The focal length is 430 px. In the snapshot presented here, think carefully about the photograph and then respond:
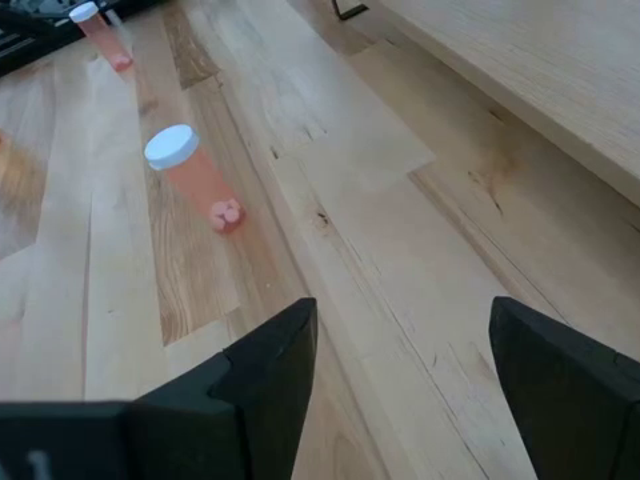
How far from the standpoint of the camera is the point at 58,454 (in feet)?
0.127

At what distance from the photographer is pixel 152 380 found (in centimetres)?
21.9

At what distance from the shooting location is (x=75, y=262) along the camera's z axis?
302 millimetres

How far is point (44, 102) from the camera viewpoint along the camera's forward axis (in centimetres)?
51.2

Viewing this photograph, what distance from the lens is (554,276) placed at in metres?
0.174

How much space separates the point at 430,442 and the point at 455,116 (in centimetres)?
18.9

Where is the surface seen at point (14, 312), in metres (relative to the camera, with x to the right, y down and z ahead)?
(-0.190, 0.046, 0.291)

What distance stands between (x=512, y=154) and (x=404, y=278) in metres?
0.094

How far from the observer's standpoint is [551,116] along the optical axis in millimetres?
169

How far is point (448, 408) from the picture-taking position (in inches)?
6.24

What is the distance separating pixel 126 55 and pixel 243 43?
153 mm

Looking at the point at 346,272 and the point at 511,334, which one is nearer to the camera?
the point at 511,334

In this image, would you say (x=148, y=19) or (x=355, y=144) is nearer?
(x=355, y=144)

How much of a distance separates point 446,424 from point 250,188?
189 mm

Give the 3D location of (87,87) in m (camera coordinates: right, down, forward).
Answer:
(-0.252, -0.166, 0.499)

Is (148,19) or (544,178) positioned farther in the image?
(148,19)

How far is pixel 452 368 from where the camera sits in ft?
0.548
